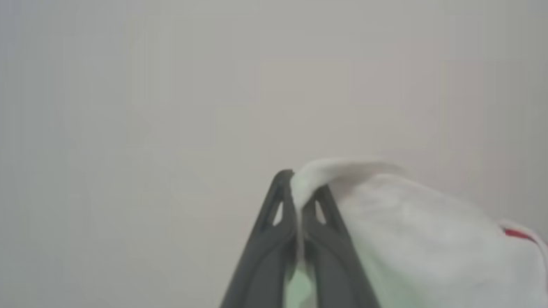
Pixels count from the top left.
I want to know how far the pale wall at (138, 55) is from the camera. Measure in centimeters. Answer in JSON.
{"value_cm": 35.5}

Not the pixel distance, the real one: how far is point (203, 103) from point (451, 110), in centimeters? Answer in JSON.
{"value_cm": 27.5}

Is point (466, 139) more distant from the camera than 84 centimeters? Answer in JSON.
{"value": false}

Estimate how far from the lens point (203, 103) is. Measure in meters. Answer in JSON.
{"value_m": 0.367}

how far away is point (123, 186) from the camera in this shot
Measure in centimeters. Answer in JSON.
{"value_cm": 38.1}

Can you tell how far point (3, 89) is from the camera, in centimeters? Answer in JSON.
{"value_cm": 35.7}

